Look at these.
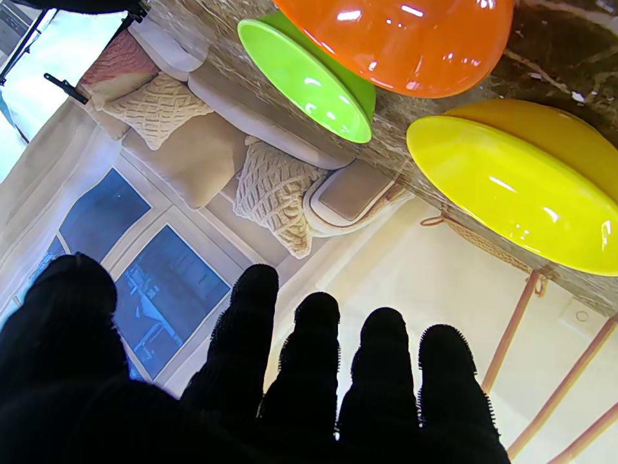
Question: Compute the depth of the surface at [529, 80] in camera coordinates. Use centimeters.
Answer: 20.6 cm

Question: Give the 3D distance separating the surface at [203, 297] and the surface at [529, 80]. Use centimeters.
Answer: 54.4 cm

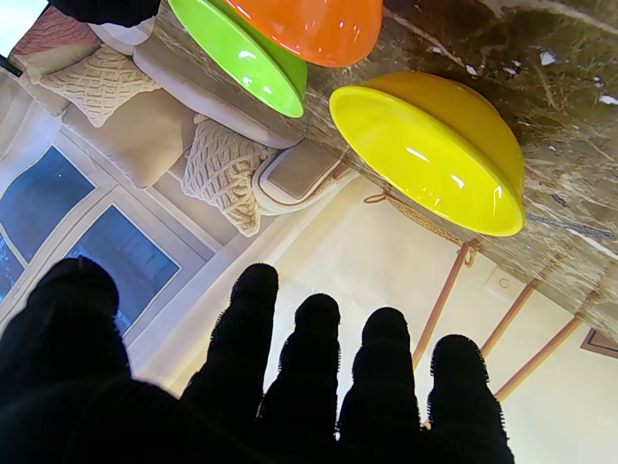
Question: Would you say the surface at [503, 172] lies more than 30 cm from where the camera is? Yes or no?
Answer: no

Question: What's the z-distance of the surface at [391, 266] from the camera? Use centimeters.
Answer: 54.8 cm

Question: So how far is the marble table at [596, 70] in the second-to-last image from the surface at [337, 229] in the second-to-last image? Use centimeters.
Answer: 42.8 cm

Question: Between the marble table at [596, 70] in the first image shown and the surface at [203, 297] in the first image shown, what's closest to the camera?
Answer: the marble table at [596, 70] in the first image shown

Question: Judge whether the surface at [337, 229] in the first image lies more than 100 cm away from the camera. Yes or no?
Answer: no

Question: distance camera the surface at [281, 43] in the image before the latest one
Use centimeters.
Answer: 29.9 cm

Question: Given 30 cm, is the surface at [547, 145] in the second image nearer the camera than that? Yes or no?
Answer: yes

